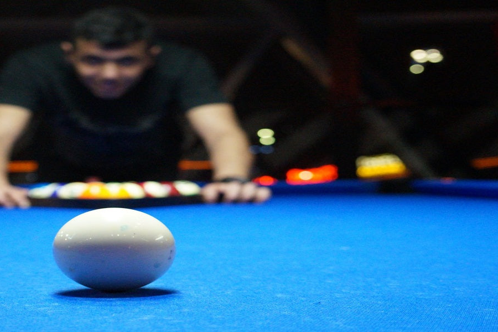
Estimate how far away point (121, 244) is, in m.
0.83
